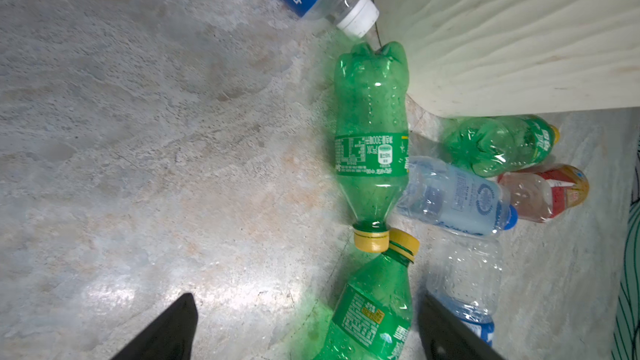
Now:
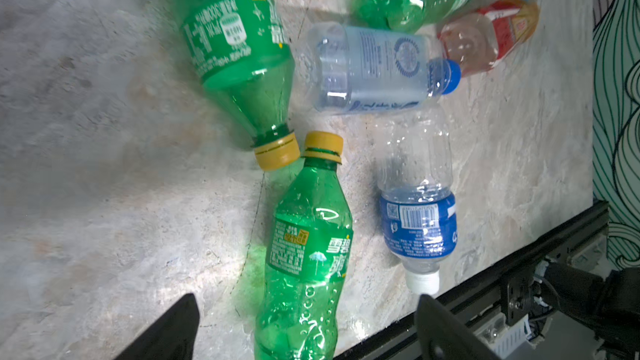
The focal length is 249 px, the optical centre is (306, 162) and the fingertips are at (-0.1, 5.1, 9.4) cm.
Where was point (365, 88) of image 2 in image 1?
[450, 214]
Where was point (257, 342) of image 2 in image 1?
out of view
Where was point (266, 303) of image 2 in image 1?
[314, 358]
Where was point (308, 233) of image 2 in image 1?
[384, 315]
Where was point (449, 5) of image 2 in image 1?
[520, 166]
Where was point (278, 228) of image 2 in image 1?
[356, 300]
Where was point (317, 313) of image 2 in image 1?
out of view
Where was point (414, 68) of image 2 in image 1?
[488, 209]
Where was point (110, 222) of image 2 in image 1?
[237, 246]
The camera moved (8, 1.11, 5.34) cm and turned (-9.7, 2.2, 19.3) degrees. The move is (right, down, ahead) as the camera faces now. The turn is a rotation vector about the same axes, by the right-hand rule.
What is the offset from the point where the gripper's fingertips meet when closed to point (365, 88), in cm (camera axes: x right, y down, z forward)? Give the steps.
In image 1: (450, 214)
Lens distortion: small
Corrected for the turn = (450, 214) rotated by (9.7, -2.2, -19.3) degrees = (439, 124)
Parallax in x = 439 - 365 = 74 px
Pixels from centre = 439 - 306 = 133 px
Depth = (focal length * move right - pixels from centre * move ahead) / parallax = (249 * 8 - 133 * 5.34) / 74 = (1992 - 710.22) / 74 = 1281.78 / 74 = 17.3 cm
Right of the camera ~ 4.0 cm
Down from the camera ~ -4.8 cm
From the fingertips = (right, down, depth) - fingertips = (4.0, -4.8, 17.3) - (-0.1, 5.1, 9.4) = (4.1, -9.9, 7.9) cm
Would the fingertips close on that exact spot? no
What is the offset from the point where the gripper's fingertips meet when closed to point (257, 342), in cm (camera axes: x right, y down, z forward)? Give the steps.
In image 1: out of view, so can't triangulate
Depth by eye ~ 17.0 cm
Right of the camera ~ -3.4 cm
Down from the camera ~ 11.5 cm
From the fingertips = (right, down, depth) - fingertips = (-3.4, 11.5, 17.0) - (-0.1, 5.1, 9.4) = (-3.3, 6.4, 7.6) cm
Would the fingertips close on that exact spot? no
